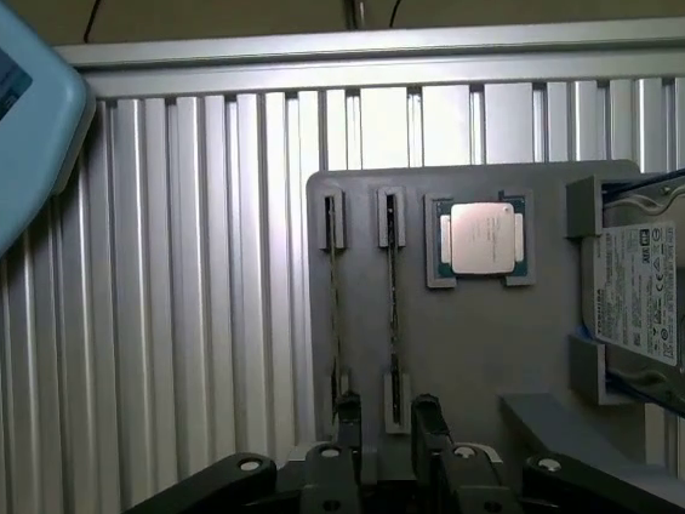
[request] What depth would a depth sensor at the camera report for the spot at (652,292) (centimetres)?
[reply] Depth: 21.1 cm.
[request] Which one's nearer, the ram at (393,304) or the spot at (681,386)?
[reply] It looks like the spot at (681,386) is nearer.
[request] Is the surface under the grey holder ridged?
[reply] Yes, it is a ridged metal surface.
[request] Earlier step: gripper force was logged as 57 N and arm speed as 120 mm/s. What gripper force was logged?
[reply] 57 N
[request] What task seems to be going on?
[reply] Handling computer parts in a holder
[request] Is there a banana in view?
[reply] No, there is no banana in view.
